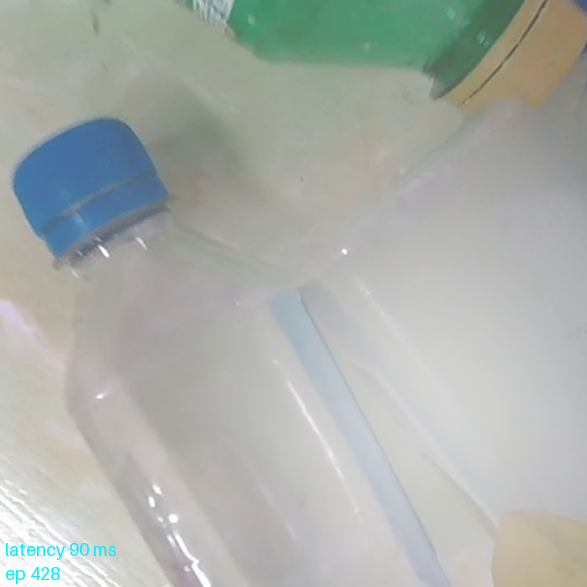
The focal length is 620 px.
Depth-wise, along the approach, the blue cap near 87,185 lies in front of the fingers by 2.1 inches.
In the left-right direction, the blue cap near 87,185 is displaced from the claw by 1.1 inches to the left.
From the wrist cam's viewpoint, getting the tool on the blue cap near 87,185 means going up.
